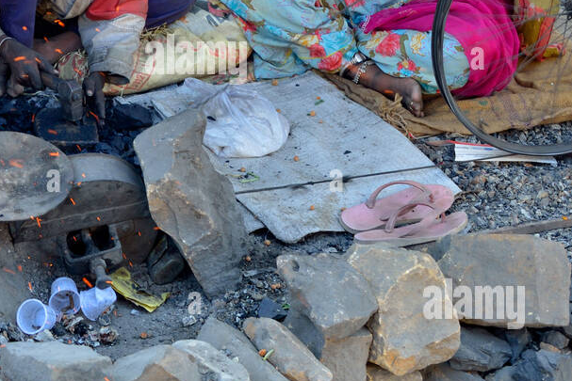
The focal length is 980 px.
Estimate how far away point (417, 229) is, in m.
3.293
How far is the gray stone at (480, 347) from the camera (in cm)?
288.3
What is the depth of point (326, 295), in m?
2.740
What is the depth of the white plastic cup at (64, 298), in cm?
300.0
